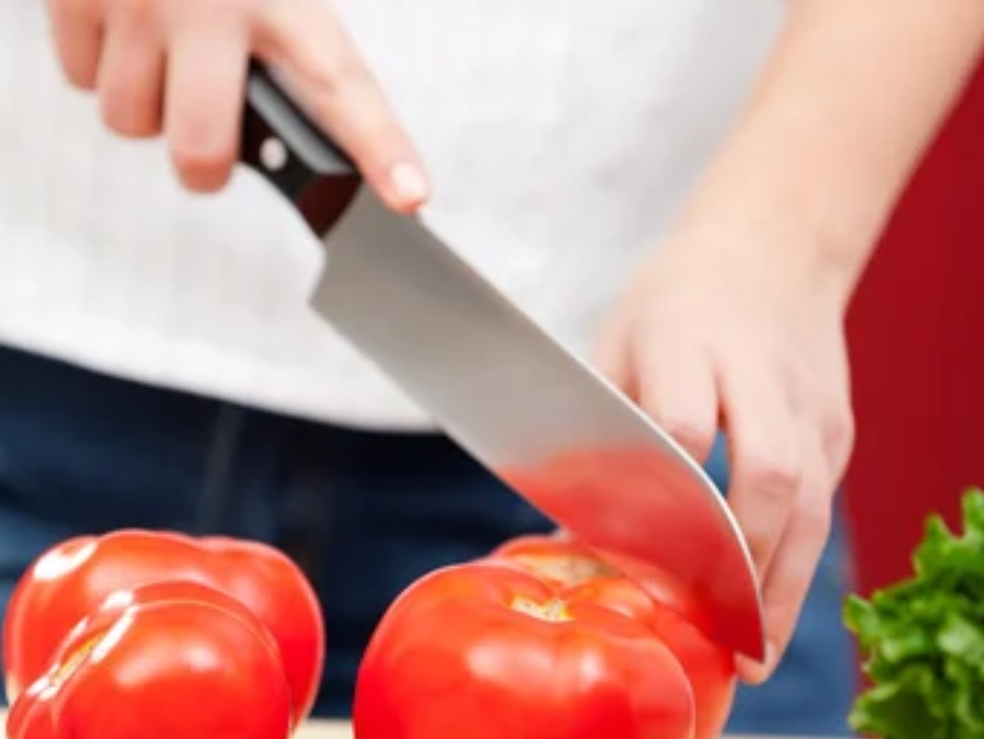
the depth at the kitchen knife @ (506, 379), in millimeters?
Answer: 1130 millimeters
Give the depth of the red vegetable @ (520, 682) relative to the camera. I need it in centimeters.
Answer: 108.8 centimeters
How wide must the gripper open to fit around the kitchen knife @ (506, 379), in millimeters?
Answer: 37 millimeters
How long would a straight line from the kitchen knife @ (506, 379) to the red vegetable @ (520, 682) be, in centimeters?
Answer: 9.0 centimeters
